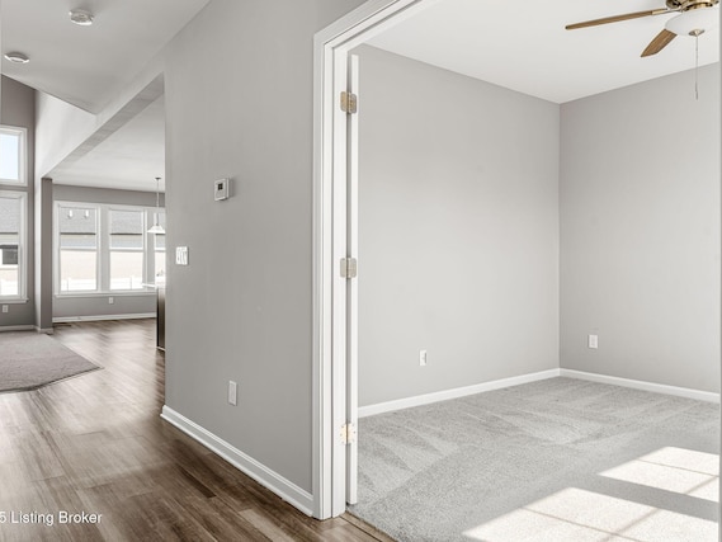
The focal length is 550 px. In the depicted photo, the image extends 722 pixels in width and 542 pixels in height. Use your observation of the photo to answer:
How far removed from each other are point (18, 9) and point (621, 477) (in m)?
4.48

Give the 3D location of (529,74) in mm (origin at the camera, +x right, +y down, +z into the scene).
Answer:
(1466, -1708, 4742)

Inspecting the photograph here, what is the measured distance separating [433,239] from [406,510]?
2.52 metres

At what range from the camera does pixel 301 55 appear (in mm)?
2520

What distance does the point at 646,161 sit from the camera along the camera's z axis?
4885 mm

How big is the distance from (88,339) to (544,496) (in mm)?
7453

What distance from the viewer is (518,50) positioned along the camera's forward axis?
423 centimetres

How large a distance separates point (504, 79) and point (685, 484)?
352cm

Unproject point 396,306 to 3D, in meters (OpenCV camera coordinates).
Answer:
(0.28, 0.28, 4.28)

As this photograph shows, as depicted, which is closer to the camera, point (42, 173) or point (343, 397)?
point (343, 397)

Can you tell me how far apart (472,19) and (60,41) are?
2947 millimetres

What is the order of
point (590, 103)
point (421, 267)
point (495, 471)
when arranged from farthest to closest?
point (590, 103), point (421, 267), point (495, 471)

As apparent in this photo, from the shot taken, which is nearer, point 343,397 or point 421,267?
point 343,397

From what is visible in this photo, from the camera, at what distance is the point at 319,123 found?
238cm

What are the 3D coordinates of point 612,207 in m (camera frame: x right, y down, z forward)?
(2.37, -0.60, 5.14)

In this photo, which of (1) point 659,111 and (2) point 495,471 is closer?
(2) point 495,471

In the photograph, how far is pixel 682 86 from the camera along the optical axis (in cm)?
465

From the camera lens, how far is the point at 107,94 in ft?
16.9

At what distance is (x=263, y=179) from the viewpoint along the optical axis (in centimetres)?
280

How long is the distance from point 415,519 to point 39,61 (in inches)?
176

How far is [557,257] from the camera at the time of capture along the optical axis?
5.57 meters

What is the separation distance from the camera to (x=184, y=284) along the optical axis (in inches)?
147

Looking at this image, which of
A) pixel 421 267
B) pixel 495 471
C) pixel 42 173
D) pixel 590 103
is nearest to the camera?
pixel 495 471
